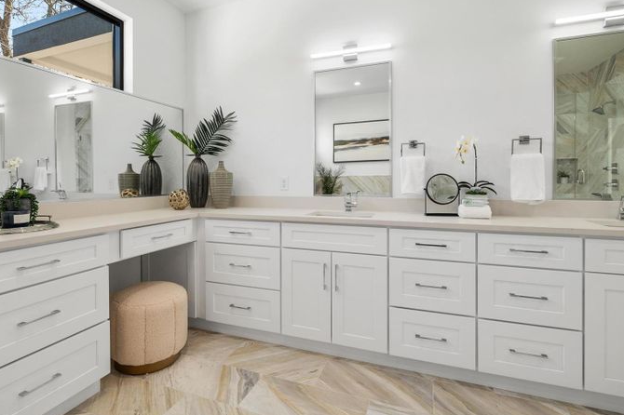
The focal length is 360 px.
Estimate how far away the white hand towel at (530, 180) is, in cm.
215.2
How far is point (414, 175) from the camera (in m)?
2.43
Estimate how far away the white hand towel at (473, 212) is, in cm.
214.5
